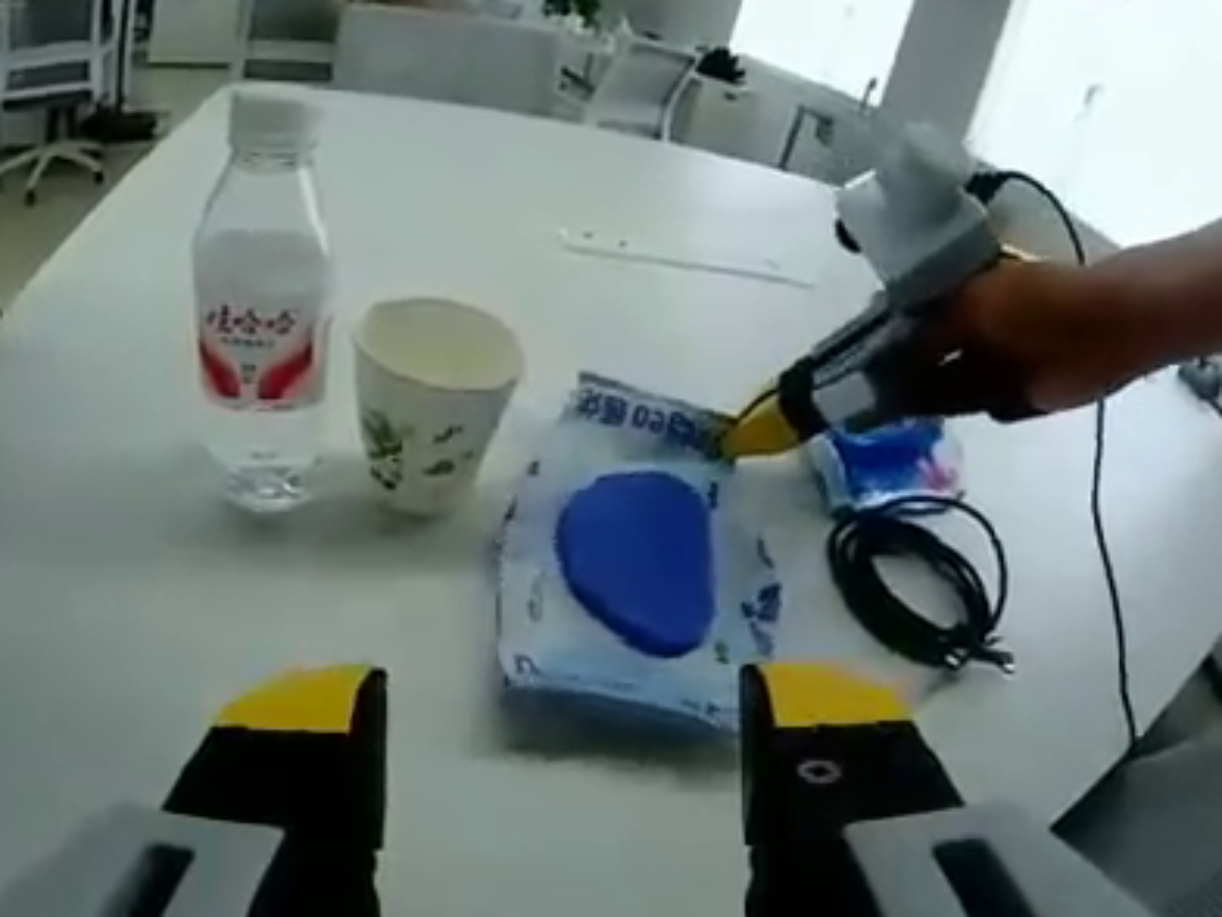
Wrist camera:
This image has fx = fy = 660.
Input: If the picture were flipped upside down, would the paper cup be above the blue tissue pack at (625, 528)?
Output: No.
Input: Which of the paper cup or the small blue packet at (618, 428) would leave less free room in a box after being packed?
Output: The small blue packet.
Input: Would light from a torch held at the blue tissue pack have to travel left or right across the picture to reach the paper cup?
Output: Left.
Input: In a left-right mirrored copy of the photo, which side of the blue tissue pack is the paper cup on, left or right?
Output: Right.
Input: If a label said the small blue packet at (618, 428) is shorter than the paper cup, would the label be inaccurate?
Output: Yes.
